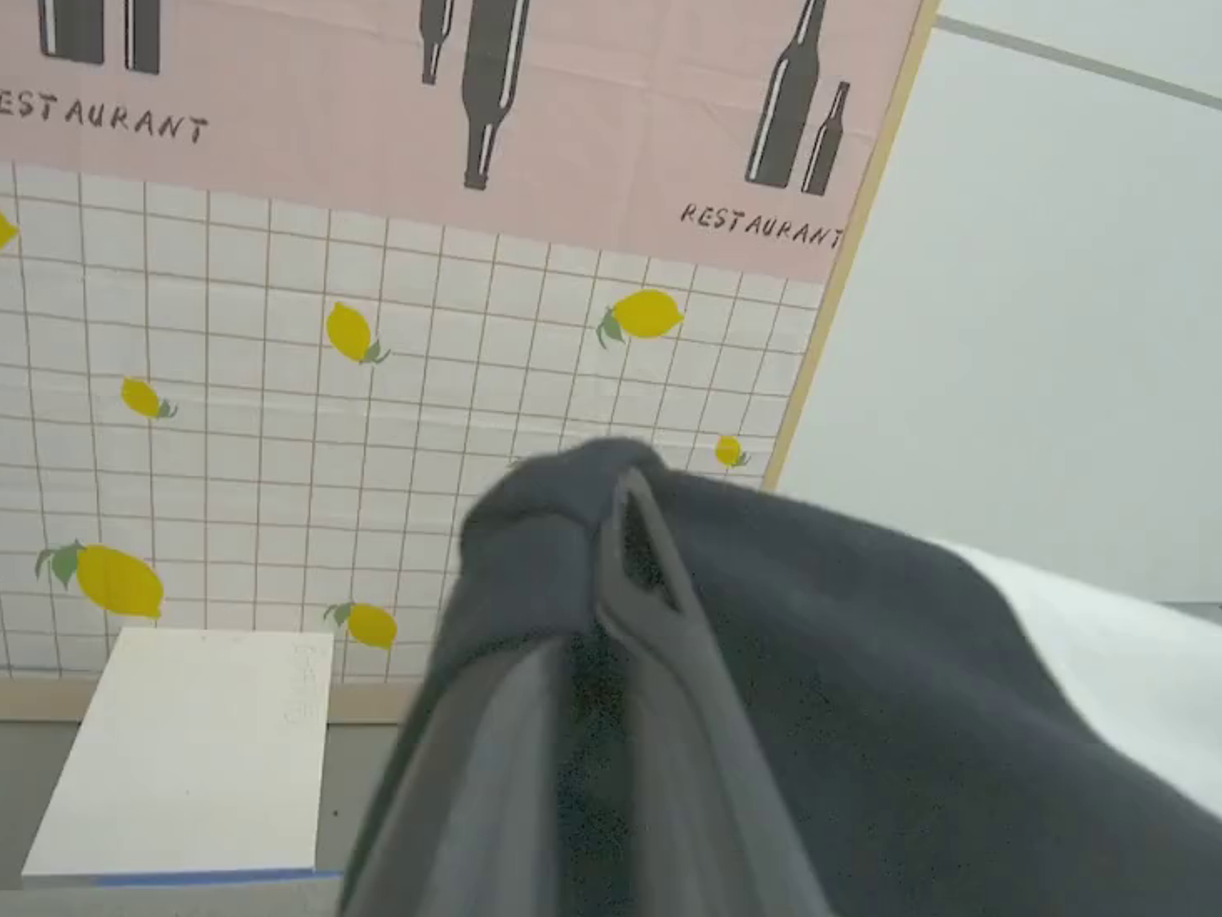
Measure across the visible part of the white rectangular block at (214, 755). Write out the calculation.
Actual size ≈ 22.4 cm
Edge pixels: (70, 751), (324, 759)
Size in the image = sqrt((324 - 70)^2 + (759 - 751)^2) = 254 px
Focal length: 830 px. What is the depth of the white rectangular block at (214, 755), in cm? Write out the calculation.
Distance from the camera = focal length * actual size / size in the image = 830 * 22.4 / 254 = 73.2 cm
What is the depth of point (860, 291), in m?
1.06
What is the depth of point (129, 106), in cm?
65.0
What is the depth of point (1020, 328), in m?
1.14
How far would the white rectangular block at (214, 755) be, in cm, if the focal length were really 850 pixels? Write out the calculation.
Distance from the camera = focal length * actual size / size in the image = 850 * 22.4 / 254 = 75.0 cm
